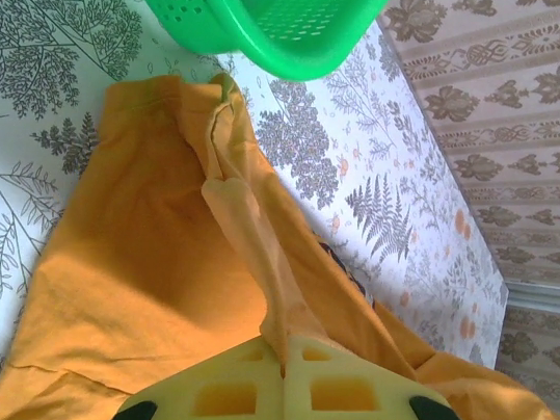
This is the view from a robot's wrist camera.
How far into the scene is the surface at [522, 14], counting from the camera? 42.8 cm
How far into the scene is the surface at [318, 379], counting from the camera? 7.1 cm
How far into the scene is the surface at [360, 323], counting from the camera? 26.4 cm
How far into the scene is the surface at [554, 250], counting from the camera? 75.4 cm
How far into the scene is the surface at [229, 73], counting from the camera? 30.2 cm
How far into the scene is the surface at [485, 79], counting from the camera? 51.1 cm
